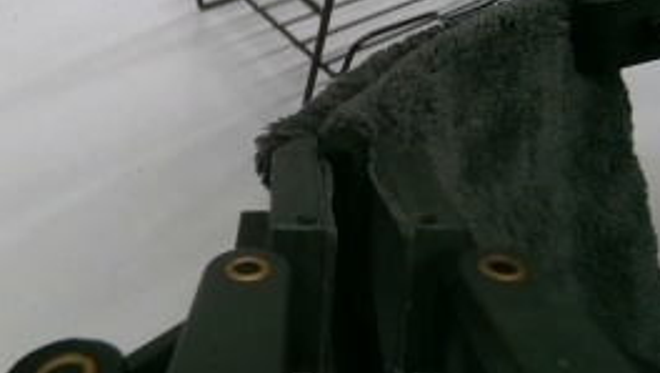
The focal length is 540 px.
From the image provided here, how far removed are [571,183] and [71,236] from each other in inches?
7.29

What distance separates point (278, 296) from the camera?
0.064 meters

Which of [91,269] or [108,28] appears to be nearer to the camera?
[91,269]

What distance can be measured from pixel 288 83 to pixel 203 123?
5.9 centimetres

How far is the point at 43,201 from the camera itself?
0.731 feet

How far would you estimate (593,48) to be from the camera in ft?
0.527

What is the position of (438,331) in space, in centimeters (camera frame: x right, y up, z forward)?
(1.5, -2.0, 7.7)

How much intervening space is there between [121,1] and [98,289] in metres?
0.192

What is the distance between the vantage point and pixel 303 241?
0.248 feet

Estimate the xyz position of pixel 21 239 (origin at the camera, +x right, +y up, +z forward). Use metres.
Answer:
(-0.125, -0.021, 0.211)

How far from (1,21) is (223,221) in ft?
0.589

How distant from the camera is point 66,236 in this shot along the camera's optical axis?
0.216 metres

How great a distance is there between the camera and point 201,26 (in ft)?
1.041

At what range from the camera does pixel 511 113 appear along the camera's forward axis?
5.60 inches

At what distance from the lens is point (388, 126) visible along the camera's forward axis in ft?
0.361

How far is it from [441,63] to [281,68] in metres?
0.196

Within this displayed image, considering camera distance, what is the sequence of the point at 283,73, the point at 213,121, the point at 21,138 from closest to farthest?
1. the point at 21,138
2. the point at 213,121
3. the point at 283,73

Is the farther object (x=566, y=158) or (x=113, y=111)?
(x=113, y=111)

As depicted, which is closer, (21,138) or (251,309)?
(251,309)

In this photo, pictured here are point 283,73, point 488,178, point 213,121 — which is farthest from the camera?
point 283,73

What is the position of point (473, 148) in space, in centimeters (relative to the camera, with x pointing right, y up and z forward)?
(3.4, 0.9, 13.3)

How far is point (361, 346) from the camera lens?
0.091 m
